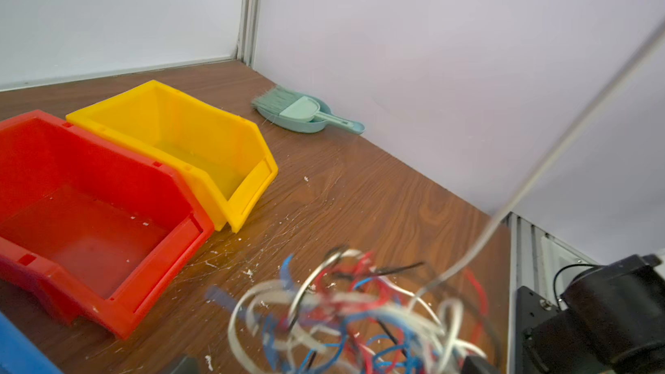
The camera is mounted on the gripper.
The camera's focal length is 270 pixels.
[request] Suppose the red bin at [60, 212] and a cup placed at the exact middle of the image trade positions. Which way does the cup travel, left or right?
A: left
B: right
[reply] A
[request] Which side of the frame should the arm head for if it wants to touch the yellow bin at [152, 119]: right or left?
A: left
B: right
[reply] A
